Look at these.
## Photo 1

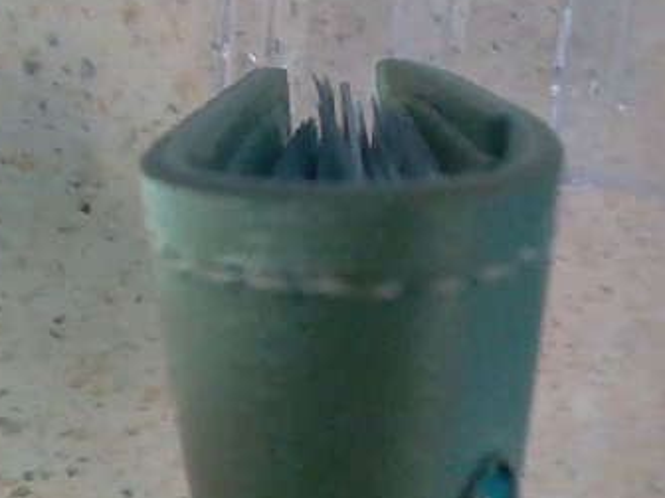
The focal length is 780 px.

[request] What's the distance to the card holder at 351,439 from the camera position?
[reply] ~46 millimeters
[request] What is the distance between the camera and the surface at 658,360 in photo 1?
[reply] ~290 millimeters
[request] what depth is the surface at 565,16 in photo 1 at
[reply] ~218 millimeters
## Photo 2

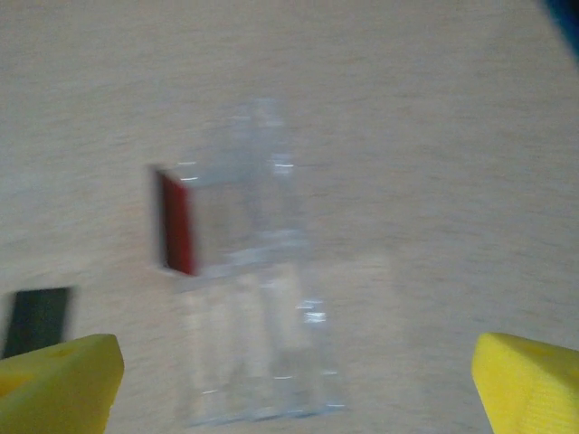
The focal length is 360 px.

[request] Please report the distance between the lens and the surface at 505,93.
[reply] ~378 millimeters
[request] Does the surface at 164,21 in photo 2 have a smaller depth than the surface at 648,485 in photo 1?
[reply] no
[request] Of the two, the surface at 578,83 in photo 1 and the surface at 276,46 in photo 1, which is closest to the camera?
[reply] the surface at 276,46 in photo 1
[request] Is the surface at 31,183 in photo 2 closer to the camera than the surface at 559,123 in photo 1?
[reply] no
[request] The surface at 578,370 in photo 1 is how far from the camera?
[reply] ~259 millimeters
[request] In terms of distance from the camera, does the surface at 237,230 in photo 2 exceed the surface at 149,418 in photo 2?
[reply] yes
